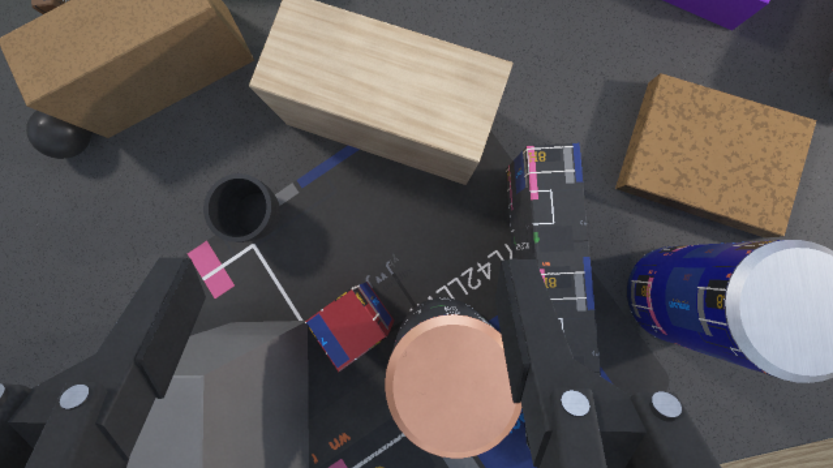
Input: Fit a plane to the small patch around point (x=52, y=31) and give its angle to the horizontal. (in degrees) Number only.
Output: 0
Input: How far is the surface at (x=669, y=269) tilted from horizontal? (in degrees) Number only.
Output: 90
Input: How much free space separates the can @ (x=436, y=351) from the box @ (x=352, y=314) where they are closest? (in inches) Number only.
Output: 0.2
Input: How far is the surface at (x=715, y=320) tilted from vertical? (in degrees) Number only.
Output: 0
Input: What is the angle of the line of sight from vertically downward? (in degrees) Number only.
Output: 3
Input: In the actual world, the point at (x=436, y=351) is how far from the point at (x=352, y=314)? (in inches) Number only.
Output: 2.5
